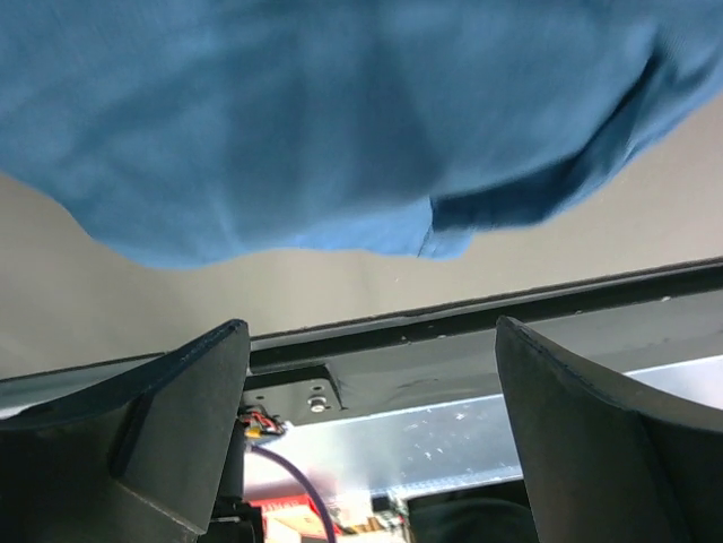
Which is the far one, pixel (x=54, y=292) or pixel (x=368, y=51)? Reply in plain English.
Depth comparison of pixel (x=54, y=292) and pixel (x=368, y=51): the farther is pixel (x=54, y=292).
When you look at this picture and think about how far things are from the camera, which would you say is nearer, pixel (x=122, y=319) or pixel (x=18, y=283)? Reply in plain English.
Looking at pixel (x=122, y=319) and pixel (x=18, y=283), what sits nearer the lens is pixel (x=18, y=283).
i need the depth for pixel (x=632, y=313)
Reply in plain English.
Along the camera's viewing axis, pixel (x=632, y=313) is 293 millimeters out.
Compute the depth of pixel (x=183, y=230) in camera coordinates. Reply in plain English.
The distance between the lens and pixel (x=183, y=230) is 146 millimeters.
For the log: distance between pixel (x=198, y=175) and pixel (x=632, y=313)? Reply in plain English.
The distance of pixel (x=198, y=175) from pixel (x=632, y=313) is about 285 millimeters.
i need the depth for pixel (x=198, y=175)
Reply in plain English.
In this image, the depth of pixel (x=198, y=175) is roughly 135 millimeters.
